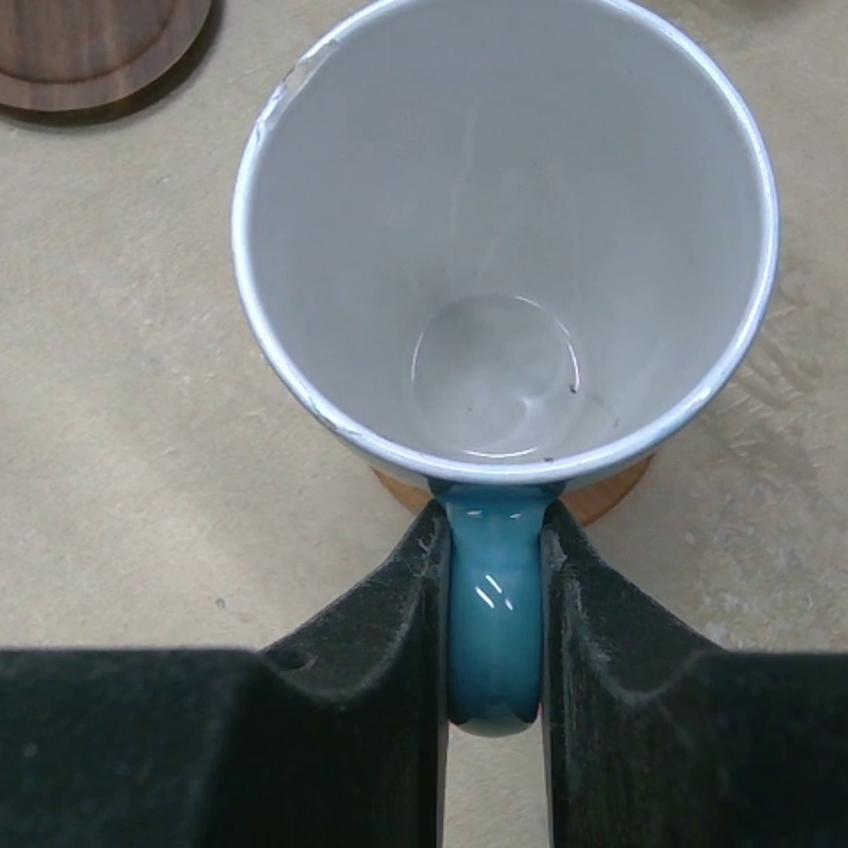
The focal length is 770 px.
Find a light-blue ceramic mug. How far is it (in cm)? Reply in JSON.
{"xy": [507, 216], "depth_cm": 16.3}
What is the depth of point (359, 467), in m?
0.215
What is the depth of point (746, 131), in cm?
11.7
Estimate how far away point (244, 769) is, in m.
0.034
